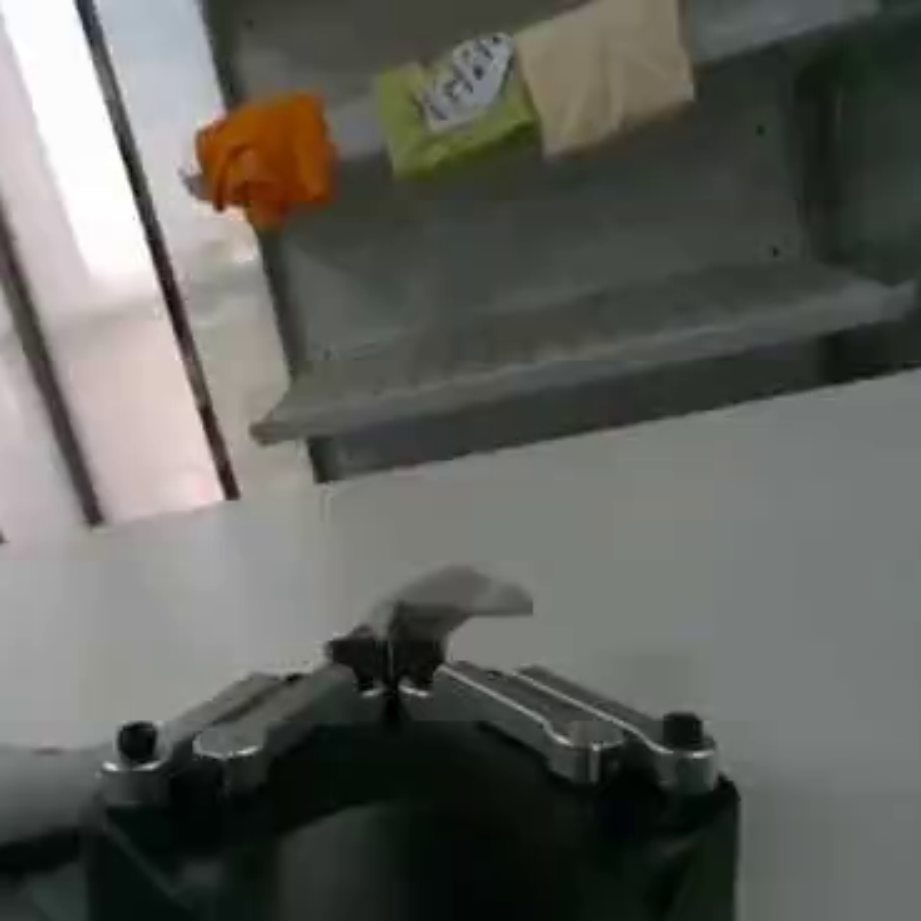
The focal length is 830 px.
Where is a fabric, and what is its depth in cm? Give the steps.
Position in the image: (606, 66)
Opposite edges: (529, 91), (683, 48)
Apparent size = √((683 − 529)² + (91 − 48)²) = 160 px
True size ≈ 18.8 cm
Depth = focal length × true size ÷ apparent size = 830 × 18.8 ÷ 160 = 97.5 cm
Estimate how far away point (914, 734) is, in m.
0.263
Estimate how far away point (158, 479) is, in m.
2.007
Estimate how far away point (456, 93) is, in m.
1.057
